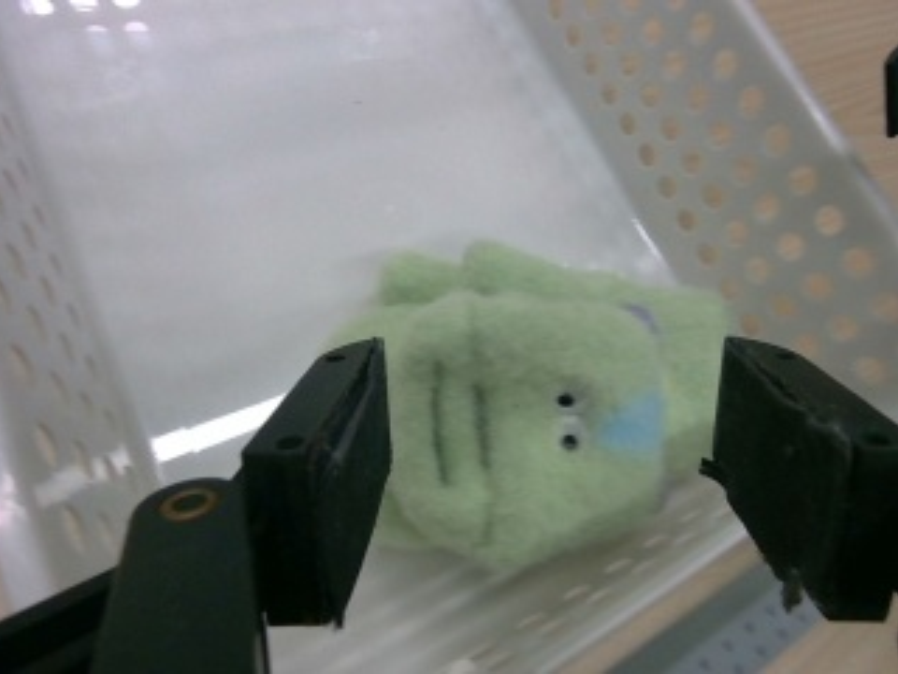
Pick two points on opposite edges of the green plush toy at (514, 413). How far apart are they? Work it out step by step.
True size ≈ 9.1 cm
Edges: (479, 565), (550, 262)
Size in the image = sqrt((550 - 479)^2 + (565 - 262)^2) = 311 px
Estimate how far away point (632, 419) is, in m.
0.157
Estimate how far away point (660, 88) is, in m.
0.222
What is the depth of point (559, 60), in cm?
26.0
